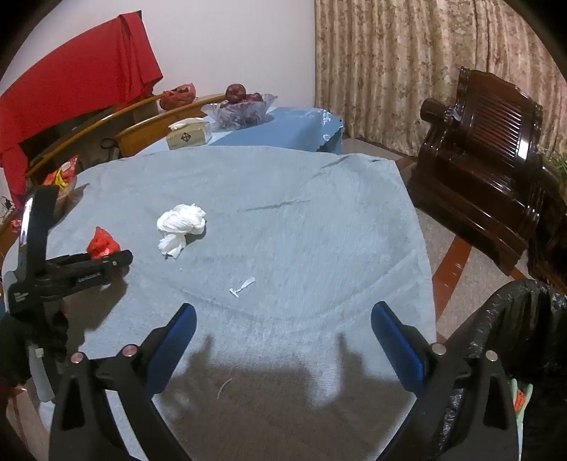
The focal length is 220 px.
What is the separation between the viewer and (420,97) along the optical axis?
50.03 inches

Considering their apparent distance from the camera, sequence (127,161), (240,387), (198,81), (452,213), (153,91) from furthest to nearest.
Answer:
(198,81), (153,91), (452,213), (127,161), (240,387)

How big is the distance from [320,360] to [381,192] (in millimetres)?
233

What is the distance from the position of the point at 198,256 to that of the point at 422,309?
223 mm

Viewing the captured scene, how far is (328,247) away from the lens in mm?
220

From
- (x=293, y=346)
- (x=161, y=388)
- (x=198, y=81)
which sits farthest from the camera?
(x=198, y=81)

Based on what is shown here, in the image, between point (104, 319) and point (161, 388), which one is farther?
point (104, 319)

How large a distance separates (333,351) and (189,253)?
0.182 meters

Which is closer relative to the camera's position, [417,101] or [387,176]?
[387,176]

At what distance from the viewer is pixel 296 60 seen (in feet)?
5.440

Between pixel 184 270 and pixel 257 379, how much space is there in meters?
0.135

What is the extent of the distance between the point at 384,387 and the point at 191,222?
0.237 metres

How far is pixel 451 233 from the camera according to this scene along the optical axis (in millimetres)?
913

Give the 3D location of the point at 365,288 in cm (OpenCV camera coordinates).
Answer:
(7.1, 4.0, 17.7)

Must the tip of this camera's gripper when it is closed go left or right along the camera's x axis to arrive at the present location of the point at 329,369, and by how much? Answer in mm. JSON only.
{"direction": "right", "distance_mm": 31}

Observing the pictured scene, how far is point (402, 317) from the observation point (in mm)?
142

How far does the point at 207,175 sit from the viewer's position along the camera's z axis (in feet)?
1.221

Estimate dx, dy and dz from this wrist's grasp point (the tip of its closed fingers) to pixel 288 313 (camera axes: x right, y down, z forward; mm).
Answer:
(3, 22, 42)

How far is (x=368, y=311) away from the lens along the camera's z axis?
158mm

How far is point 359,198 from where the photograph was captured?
0.276 metres

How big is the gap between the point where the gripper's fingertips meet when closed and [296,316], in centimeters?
4.7

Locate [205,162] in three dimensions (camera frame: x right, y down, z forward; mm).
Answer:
(-164, -165, 414)

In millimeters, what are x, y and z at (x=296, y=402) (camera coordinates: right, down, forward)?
(8, 109, 118)

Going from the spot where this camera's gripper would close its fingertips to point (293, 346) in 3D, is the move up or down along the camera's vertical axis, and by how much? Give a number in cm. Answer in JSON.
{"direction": "down", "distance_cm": 4.3}

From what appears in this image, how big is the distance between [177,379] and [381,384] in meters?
0.151

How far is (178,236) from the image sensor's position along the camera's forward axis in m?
0.225

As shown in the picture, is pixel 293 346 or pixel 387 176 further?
pixel 387 176
